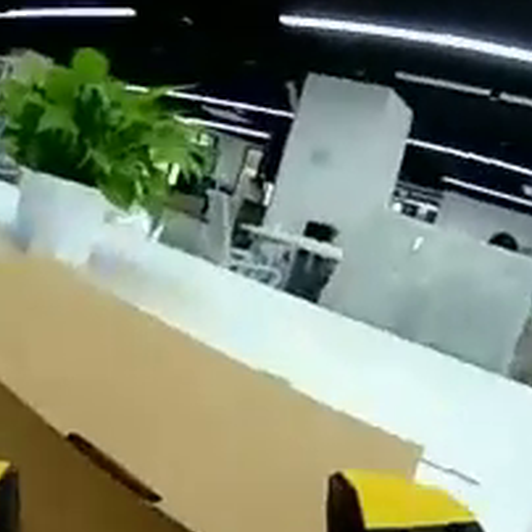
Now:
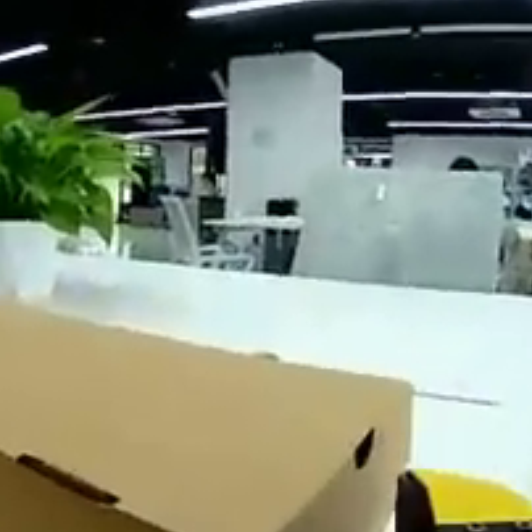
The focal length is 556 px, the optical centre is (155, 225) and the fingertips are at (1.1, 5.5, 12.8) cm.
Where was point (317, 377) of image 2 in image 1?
[328, 417]
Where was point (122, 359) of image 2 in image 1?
[163, 353]
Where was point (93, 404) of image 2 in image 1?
[135, 392]
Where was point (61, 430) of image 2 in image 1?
[99, 409]
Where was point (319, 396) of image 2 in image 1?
[330, 437]
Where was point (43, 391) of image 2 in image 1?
[90, 367]
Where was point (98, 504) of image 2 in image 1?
[142, 500]
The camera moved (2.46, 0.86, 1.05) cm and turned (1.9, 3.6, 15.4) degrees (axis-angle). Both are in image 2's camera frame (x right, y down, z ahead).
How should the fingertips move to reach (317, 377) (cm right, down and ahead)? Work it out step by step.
Same point in image 1: (328, 417)
Lens distortion: too large to triangulate
Estimated depth ~ 24.0 cm
Right of the camera ~ 7.4 cm
Down from the camera ~ 7.0 cm
Offset = (right, down, depth) - fingertips = (7.4, 7.0, 24.0) - (1.1, 5.5, 12.8) = (6.3, 1.5, 11.2) cm
Is that point where the fingertips would close? no
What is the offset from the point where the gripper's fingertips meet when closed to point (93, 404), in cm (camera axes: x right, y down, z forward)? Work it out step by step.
Same point in image 1: (135, 392)
Lens distortion: too large to triangulate
Estimated depth ~ 20.8 cm
Right of the camera ~ -2.4 cm
Down from the camera ~ 7.0 cm
Offset = (right, down, depth) - fingertips = (-2.4, 7.0, 20.8) - (1.1, 5.5, 12.8) = (-3.5, 1.5, 8.0) cm
Is that point where the fingertips would close? no
